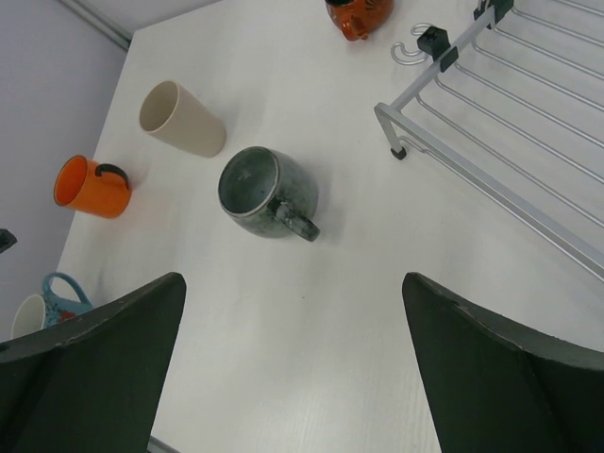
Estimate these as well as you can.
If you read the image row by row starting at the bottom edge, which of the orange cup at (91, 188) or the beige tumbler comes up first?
the orange cup

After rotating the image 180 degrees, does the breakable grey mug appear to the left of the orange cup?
yes

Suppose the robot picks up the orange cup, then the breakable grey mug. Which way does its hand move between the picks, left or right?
right

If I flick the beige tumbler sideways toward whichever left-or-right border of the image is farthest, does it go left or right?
right

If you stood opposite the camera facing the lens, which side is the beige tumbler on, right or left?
right

